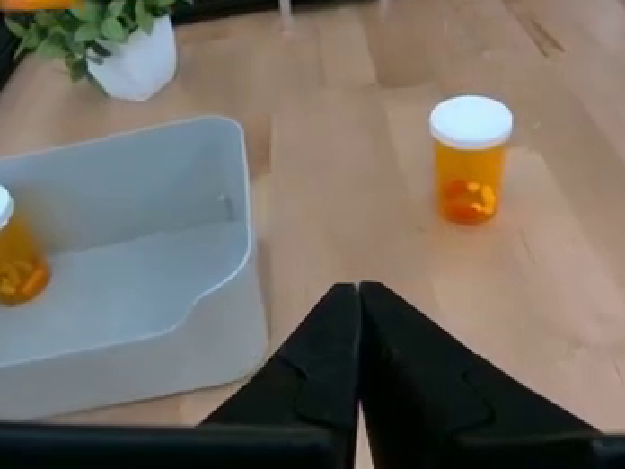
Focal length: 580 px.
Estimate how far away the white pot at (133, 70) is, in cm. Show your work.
Physical span ~ 7.5 cm
Edges: (102, 88), (174, 46)
Span in pixels = sqrt((174 - 102)**2 + (88 - 46)**2) = 83 px
Depth = focal length * physical span / span in pixels = 580 * 7.5 / 83 = 52.4 cm
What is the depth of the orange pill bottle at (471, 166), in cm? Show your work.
Physical span ~ 7.6 cm
Edges: (471, 96), (471, 223)
Span in pixels = 223 - 96 = 127 px
Depth = focal length * physical span / span in pixels = 580 * 7.6 / 127 = 34.7 cm
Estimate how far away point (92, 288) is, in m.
0.363
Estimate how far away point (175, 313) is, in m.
0.338
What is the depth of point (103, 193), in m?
0.368
